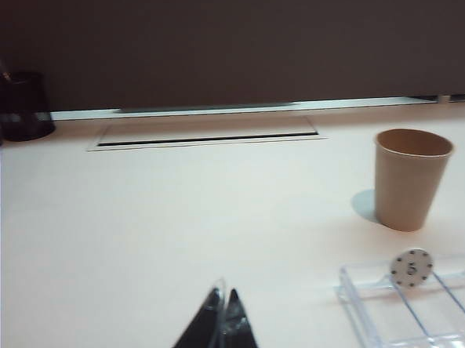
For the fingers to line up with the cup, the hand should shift 15 cm right.
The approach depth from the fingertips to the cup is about 22 cm.
